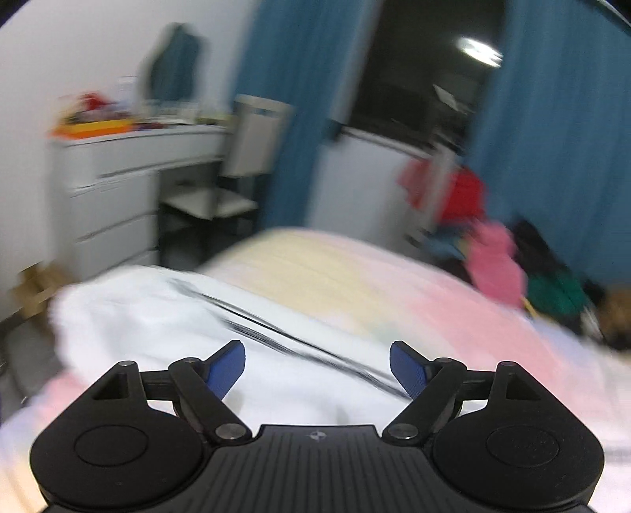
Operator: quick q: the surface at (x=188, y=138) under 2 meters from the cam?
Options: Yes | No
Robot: Yes
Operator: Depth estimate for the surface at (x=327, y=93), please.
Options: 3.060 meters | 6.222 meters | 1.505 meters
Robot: 1.505 meters
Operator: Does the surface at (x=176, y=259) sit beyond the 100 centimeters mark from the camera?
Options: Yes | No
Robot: Yes
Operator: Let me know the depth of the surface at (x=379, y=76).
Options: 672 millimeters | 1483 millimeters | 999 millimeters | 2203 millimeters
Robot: 1483 millimeters
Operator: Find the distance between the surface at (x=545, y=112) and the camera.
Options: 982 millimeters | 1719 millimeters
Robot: 982 millimeters
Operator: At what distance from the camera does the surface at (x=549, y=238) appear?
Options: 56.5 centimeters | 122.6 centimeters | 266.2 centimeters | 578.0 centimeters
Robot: 122.6 centimeters
